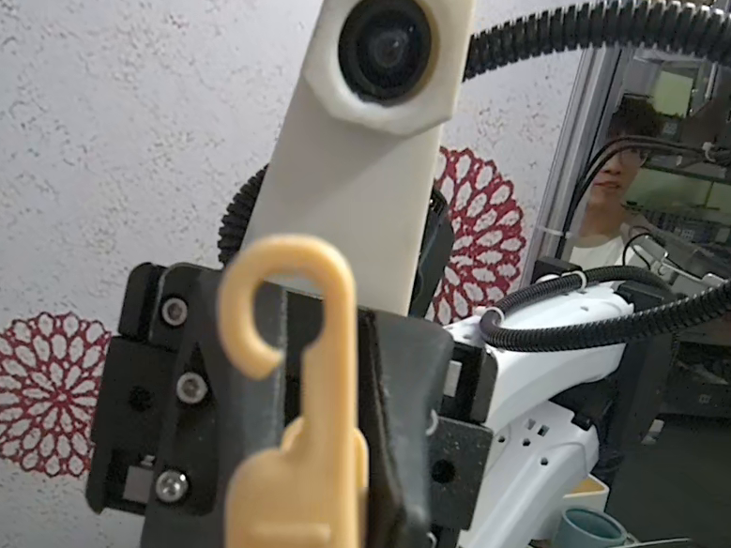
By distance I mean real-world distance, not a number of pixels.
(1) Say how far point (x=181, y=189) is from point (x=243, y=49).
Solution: approx. 5 inches
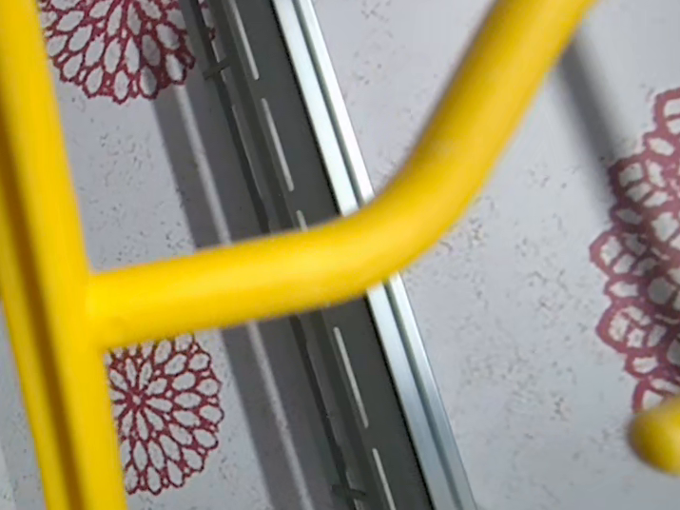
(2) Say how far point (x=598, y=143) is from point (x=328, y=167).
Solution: approx. 8 inches
